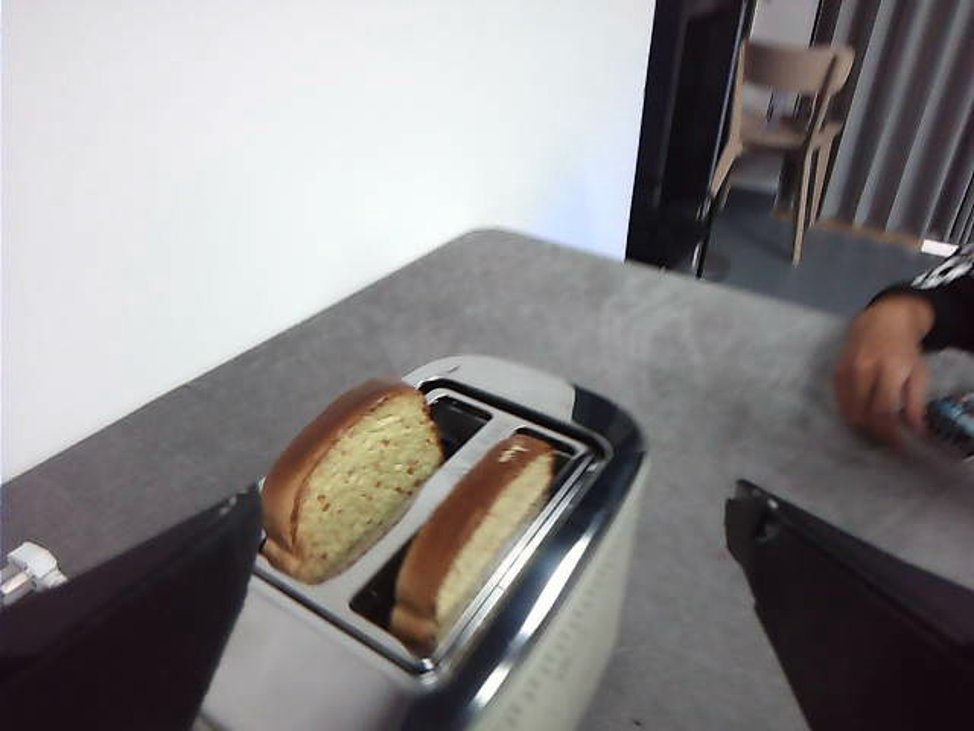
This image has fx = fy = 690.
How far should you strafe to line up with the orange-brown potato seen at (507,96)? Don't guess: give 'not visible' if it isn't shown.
not visible
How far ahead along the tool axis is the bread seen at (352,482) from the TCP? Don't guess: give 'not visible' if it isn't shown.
17.0 centimeters
